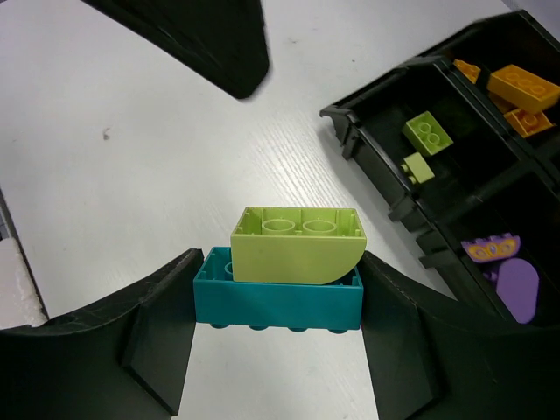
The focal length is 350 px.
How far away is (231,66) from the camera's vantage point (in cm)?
9.0

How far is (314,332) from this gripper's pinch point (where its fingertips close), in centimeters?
23.7

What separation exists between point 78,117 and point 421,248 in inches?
17.59

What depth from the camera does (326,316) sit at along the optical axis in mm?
129

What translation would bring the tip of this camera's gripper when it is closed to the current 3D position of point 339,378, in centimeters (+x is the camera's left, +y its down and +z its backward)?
(-6.2, 14.9, -19.4)

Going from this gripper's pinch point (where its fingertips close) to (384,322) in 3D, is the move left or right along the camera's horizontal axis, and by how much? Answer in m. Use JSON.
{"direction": "right", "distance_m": 0.032}

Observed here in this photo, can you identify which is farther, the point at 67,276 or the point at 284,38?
the point at 284,38

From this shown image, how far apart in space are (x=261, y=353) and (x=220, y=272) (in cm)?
24.0

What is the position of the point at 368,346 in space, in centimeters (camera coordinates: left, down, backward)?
(-3.2, 4.8, -12.0)

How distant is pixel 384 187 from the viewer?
1.216ft

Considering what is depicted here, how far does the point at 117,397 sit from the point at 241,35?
0.290ft

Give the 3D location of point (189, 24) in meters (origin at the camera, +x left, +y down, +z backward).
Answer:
(0.021, -0.044, -0.082)

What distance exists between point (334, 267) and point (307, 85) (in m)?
0.367

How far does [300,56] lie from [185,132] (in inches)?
7.16

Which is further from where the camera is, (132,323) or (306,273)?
(306,273)

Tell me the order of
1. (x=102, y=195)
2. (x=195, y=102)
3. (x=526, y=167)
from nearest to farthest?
(x=526, y=167) → (x=102, y=195) → (x=195, y=102)

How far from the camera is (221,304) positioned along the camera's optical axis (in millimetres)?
131

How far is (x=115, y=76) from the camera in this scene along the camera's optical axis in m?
0.454

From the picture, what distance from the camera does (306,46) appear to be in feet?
1.508

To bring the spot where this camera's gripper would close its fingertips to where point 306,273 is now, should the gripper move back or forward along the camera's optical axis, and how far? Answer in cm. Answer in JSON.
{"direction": "back", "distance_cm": 2.5}

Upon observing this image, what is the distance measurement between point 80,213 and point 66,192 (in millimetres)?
34

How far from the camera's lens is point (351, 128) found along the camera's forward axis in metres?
0.349

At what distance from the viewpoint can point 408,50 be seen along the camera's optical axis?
17.87 inches

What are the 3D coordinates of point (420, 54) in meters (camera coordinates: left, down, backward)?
(-0.173, -0.186, -0.413)

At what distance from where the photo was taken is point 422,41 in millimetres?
457

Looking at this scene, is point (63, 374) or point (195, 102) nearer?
point (63, 374)

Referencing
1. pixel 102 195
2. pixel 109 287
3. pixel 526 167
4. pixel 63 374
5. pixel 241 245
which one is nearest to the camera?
pixel 63 374
